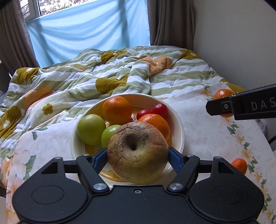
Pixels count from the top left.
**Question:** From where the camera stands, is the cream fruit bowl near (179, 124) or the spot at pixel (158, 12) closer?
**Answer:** The cream fruit bowl near (179, 124)

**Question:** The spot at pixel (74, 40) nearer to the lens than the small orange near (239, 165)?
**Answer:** No

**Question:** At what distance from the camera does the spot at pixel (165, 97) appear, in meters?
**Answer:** 0.543 meters

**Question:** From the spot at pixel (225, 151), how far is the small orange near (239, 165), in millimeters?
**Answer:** 49 millimeters

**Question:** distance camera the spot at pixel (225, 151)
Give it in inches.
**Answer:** 8.0 inches

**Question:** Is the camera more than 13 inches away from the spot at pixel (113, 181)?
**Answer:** No

